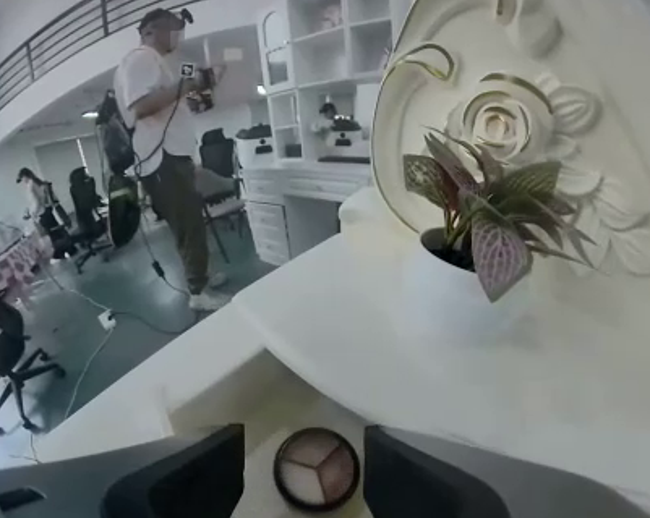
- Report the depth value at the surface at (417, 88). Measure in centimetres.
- Approx. 14.8 centimetres.
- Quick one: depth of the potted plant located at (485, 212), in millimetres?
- Approx. 95 millimetres.
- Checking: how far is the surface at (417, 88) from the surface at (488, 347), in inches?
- Approx. 6.5 inches.
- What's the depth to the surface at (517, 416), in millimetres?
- Approx. 77 millimetres.
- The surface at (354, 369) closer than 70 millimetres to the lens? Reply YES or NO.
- NO.
